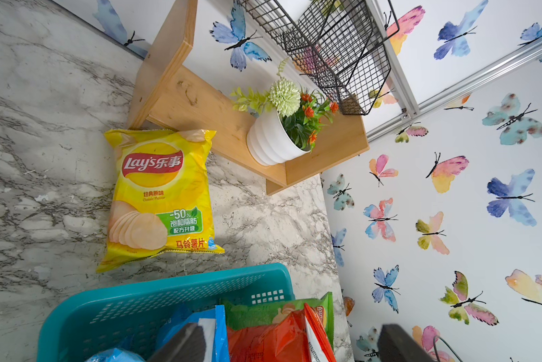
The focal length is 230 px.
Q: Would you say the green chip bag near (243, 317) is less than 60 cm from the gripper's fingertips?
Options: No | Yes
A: Yes
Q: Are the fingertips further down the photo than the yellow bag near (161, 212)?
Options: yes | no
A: yes
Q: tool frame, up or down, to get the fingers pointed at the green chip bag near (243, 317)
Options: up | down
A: down
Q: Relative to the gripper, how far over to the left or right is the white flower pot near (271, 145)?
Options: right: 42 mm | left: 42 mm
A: left: 42 mm
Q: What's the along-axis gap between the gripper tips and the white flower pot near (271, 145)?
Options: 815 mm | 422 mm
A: 422 mm
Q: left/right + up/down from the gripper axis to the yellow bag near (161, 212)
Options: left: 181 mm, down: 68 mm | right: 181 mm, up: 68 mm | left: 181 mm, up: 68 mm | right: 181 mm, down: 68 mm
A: left: 181 mm, down: 68 mm
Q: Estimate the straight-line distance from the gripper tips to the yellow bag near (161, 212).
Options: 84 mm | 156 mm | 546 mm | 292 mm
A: 292 mm
